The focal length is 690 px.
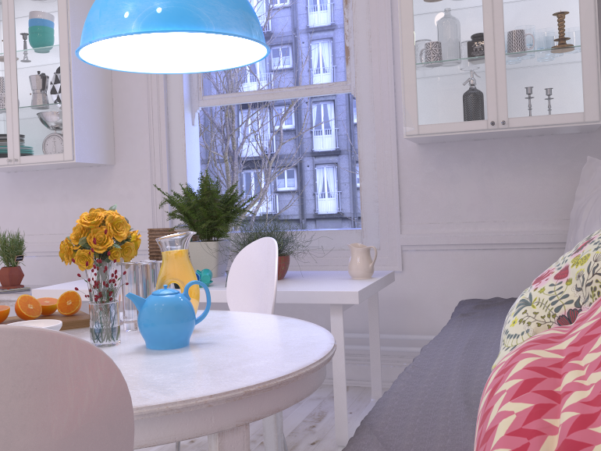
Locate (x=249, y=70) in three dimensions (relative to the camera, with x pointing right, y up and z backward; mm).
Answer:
(-296, 897, -3967)

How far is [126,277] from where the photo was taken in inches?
73.9

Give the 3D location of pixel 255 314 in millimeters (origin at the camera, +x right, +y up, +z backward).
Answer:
(-136, -268, -2089)

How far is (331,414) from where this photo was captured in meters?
3.17

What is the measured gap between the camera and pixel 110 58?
7.06 ft

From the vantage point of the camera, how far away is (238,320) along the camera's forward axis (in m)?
2.00

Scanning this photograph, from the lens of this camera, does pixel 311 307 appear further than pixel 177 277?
Yes

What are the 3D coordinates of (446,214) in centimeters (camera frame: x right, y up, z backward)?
(73, 5, -351)

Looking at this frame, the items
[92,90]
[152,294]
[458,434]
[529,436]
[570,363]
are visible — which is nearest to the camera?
[529,436]

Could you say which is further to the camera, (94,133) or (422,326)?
(94,133)

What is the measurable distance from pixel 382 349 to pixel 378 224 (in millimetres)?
646

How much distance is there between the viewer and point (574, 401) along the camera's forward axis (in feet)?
2.86

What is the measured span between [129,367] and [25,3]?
9.97ft

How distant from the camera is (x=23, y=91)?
381cm

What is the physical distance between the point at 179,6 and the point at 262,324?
0.88 meters

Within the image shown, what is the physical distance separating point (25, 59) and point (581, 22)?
286 centimetres

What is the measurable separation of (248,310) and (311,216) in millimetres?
4722

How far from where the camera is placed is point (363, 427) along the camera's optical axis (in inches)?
58.2

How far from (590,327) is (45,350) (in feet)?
2.36

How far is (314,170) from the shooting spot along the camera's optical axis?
721cm

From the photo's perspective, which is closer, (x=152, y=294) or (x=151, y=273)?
(x=152, y=294)

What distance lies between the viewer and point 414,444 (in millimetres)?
1381

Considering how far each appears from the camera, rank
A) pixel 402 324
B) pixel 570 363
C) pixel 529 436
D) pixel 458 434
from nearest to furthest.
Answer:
pixel 529 436 → pixel 570 363 → pixel 458 434 → pixel 402 324
